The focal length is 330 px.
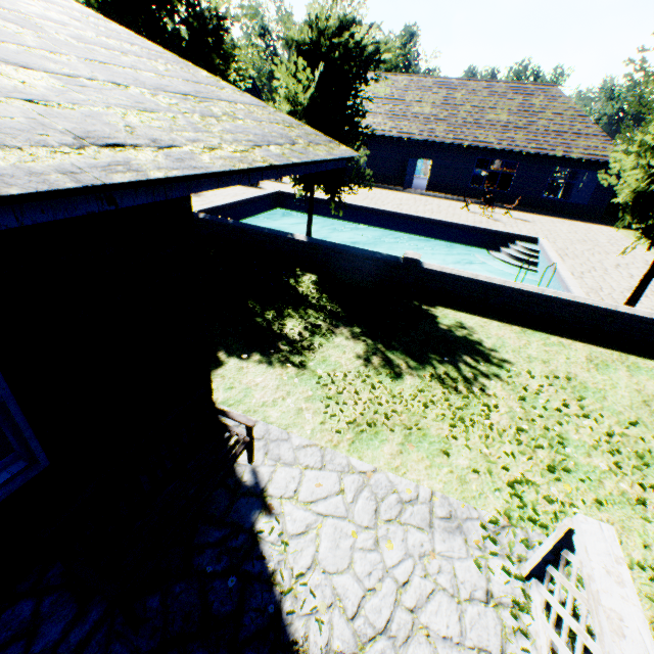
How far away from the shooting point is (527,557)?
11.5 feet

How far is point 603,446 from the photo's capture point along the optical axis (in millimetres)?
4957

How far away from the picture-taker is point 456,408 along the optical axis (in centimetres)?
530

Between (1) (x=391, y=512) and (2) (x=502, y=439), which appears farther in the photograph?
(2) (x=502, y=439)

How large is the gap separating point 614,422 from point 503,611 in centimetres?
405

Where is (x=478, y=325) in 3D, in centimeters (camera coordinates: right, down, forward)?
(364, -4, 784)

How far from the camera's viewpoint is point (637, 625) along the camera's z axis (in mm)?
2176

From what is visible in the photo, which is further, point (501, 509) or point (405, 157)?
point (405, 157)

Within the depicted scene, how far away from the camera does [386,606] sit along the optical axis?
3020 millimetres

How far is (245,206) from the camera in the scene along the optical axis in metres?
17.3

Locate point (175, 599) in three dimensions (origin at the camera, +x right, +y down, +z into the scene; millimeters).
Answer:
(-1351, 2425, 2912)

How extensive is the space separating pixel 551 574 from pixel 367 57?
10215mm

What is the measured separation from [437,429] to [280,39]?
1056 cm

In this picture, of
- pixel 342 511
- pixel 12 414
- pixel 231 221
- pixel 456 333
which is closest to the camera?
pixel 12 414

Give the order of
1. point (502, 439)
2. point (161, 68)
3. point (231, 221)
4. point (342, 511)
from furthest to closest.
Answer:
point (231, 221) > point (502, 439) > point (342, 511) > point (161, 68)

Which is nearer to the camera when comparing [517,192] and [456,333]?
[456,333]

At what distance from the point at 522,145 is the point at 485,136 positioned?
2.54m

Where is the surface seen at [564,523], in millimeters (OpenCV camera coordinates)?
(2089, 1729, 2875)

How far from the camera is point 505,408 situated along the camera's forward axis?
5.46 metres

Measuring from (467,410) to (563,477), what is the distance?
145cm

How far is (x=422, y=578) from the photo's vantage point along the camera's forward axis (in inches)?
127

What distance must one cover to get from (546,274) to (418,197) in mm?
12061

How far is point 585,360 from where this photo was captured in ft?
22.9
